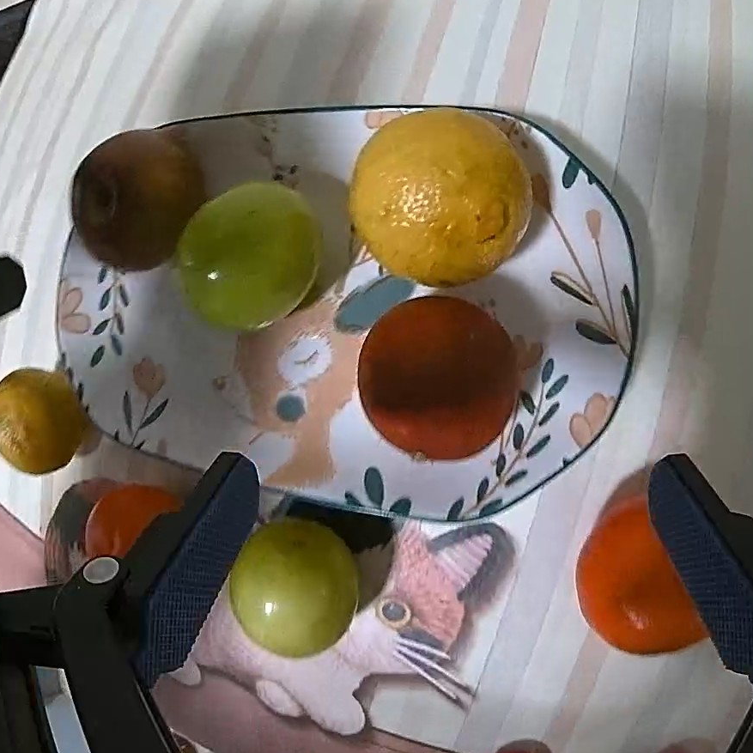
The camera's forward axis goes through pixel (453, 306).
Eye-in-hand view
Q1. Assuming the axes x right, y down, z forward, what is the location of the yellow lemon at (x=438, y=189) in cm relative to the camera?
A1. (-0.4, -3.8, 15.8)

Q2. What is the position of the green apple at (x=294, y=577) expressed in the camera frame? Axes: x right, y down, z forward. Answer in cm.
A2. (-5.7, 9.6, 17.2)

